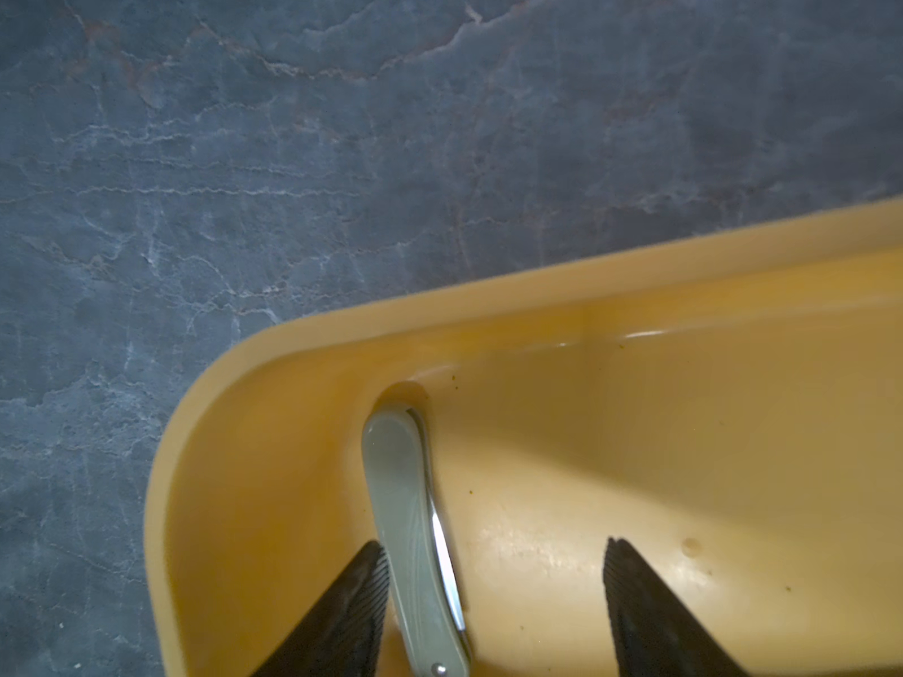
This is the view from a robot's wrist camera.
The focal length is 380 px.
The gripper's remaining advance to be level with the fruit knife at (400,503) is 30 mm.
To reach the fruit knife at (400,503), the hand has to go left.
